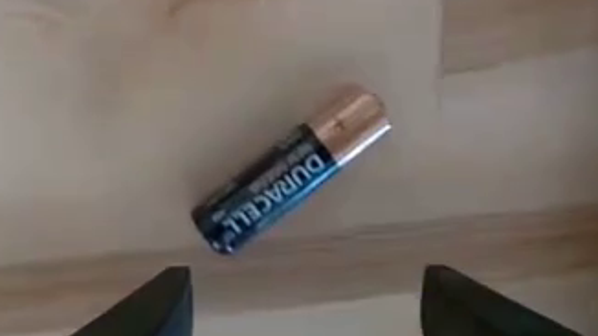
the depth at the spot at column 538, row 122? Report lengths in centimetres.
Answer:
16.1
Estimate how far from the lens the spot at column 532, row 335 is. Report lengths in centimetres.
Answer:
7.8
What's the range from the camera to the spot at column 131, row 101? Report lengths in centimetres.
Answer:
13.6
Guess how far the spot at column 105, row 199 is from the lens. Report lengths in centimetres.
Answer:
14.1
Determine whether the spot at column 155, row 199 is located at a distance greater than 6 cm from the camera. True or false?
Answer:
true
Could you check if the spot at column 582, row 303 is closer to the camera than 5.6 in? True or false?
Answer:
false
